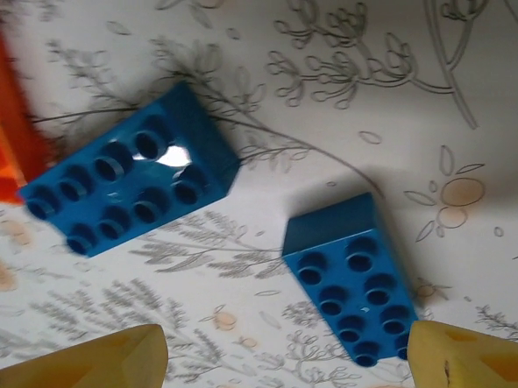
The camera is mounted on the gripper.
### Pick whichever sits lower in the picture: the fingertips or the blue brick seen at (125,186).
The fingertips

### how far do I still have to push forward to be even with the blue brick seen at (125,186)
Roughly 0.9in

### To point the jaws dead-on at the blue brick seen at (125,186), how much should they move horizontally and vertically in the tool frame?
1.8in to the left, then 1.4in up

